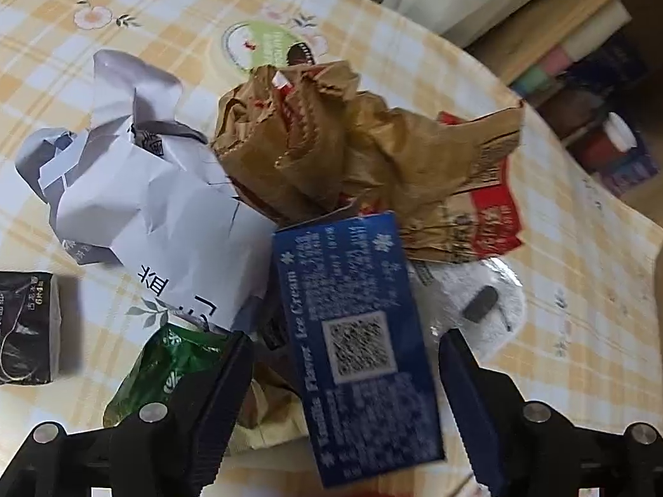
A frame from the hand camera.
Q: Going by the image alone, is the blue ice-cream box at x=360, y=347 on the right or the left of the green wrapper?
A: right
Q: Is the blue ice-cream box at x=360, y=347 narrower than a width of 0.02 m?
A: No.
